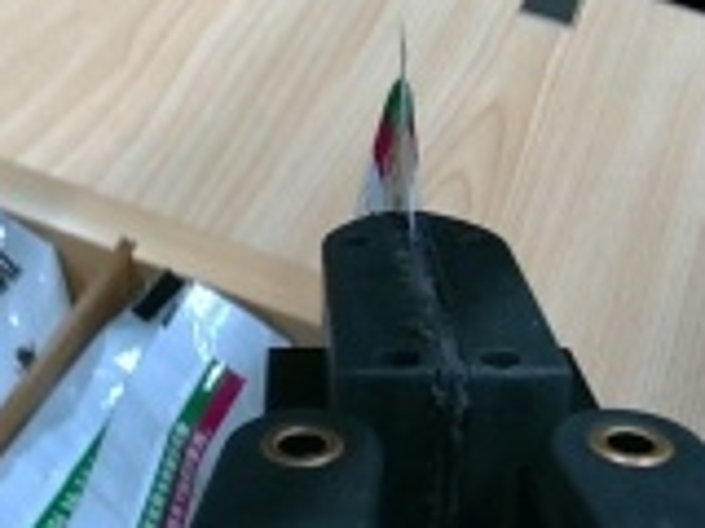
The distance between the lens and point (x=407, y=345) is 9 centimeters.
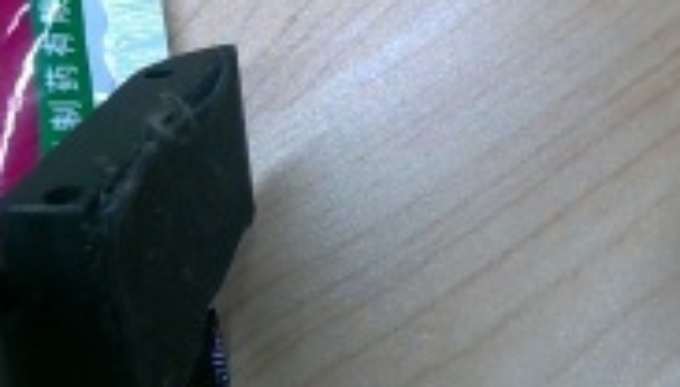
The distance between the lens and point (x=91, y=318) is 7 centimeters.
